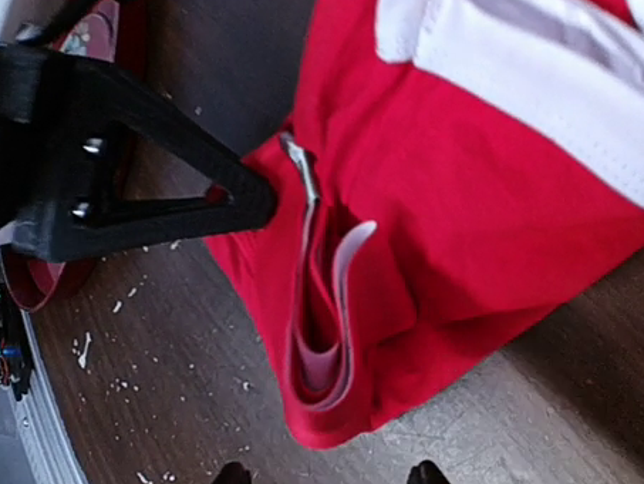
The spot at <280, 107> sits 7 inches from the camera.
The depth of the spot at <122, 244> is 6 inches.
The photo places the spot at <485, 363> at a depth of 5 inches.
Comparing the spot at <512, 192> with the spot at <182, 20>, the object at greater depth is the spot at <182, 20>.
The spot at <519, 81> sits 4 inches from the camera.
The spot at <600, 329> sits 4 inches from the camera.
